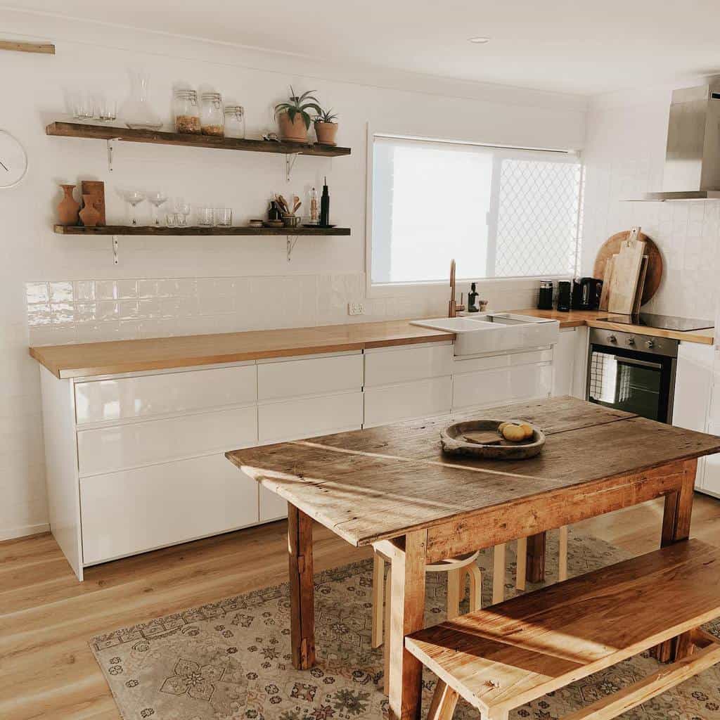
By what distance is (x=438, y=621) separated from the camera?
9.86 ft

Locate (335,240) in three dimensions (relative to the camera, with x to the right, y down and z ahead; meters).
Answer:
(-0.15, -0.76, 4.58)

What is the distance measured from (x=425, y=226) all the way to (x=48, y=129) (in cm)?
253

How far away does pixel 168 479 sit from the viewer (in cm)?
348

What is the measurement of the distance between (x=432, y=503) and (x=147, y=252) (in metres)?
2.52

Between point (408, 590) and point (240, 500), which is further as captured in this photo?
point (240, 500)

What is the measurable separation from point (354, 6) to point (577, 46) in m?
1.41

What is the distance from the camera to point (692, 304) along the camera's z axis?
5.03 metres

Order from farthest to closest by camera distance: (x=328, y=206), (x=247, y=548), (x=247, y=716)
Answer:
(x=328, y=206) > (x=247, y=548) > (x=247, y=716)

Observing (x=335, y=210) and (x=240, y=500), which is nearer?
(x=240, y=500)

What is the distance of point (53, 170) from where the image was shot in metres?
3.63

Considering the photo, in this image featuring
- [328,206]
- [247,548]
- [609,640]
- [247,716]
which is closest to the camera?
[609,640]

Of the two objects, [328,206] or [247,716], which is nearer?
[247,716]

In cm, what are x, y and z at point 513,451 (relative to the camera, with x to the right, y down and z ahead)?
(51, 30, 242)

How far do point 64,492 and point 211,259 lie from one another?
4.91ft

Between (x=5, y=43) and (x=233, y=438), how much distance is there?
214 cm

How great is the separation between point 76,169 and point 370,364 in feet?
5.99

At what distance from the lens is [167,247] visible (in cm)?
400

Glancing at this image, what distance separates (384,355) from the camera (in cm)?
405

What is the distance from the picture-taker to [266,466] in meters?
2.36

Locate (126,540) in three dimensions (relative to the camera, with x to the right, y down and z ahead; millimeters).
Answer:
(-1098, 847, 3414)

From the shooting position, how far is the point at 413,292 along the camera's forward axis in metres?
4.96

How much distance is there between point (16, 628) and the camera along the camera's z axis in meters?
2.93
